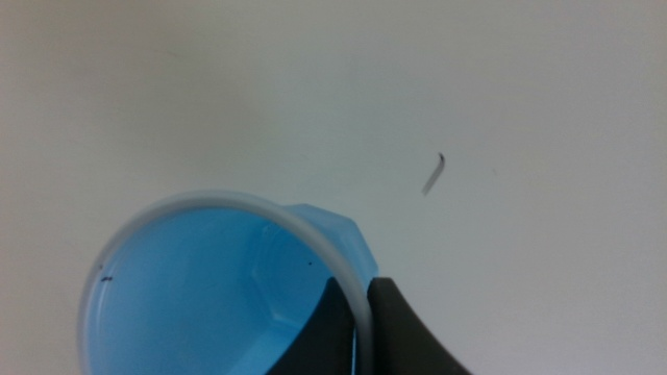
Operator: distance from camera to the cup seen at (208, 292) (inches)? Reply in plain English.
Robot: 6.3 inches or so.
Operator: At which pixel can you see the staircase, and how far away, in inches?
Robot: I don't see a staircase.
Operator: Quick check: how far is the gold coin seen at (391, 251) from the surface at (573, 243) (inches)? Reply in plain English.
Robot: This image doesn't seem to have a gold coin in it.
